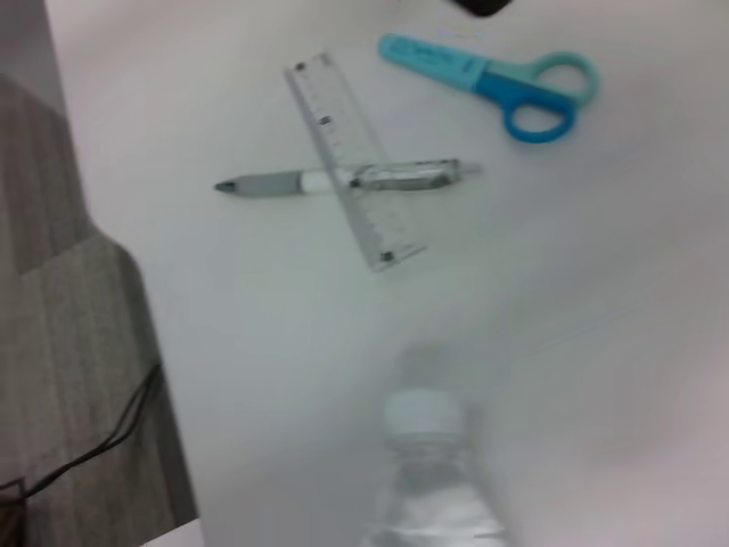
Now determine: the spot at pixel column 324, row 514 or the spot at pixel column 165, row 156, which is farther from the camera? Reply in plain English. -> The spot at pixel column 165, row 156 is further away.
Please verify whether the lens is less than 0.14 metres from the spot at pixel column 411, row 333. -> No.
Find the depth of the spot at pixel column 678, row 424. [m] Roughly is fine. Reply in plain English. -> It's about 0.27 metres away.
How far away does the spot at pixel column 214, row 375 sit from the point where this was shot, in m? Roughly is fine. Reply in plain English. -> 0.35 metres from the camera.
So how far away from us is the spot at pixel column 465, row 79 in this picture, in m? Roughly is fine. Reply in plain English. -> It's roughly 0.36 metres from the lens.
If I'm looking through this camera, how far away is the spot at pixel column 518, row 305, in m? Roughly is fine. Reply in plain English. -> I'd say 0.31 metres.
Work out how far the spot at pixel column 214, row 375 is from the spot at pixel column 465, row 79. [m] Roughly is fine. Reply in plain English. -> About 0.20 metres apart.
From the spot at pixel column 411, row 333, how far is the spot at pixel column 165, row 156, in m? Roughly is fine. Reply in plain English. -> Around 0.20 metres, point to point.
